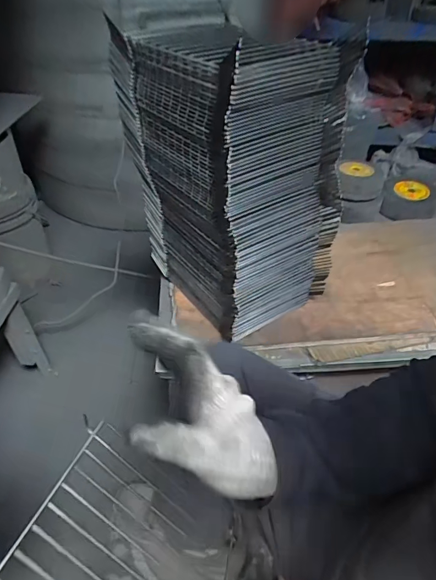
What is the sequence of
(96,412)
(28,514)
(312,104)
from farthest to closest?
(96,412) > (28,514) > (312,104)

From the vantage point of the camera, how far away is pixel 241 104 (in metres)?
0.487

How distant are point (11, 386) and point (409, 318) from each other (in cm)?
101.3

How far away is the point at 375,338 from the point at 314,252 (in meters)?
0.195

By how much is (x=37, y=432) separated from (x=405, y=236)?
107.6 cm

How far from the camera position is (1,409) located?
1.063 m

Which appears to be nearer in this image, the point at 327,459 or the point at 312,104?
the point at 327,459

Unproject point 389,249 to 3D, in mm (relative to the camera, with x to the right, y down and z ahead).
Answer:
(402, -94, 959)

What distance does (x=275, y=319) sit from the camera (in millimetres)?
769

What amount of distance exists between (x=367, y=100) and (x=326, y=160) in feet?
5.358

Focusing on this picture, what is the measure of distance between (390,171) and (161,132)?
154.5 centimetres

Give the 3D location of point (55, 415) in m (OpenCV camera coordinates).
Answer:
(-0.458, 0.356, 1.158)

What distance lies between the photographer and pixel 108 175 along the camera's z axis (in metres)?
1.683

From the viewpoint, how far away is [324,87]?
1.868 ft

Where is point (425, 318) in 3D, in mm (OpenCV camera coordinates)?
(400, 55, 787)

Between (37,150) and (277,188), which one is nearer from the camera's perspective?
(277,188)

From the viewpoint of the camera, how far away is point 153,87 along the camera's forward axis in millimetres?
578

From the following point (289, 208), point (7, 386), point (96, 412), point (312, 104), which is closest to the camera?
point (312, 104)

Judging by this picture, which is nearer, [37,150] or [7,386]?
[7,386]

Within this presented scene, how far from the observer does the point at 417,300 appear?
824mm

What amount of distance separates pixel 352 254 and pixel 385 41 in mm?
1536

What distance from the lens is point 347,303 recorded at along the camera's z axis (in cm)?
81.0

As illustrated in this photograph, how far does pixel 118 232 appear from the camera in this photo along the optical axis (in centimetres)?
174.2
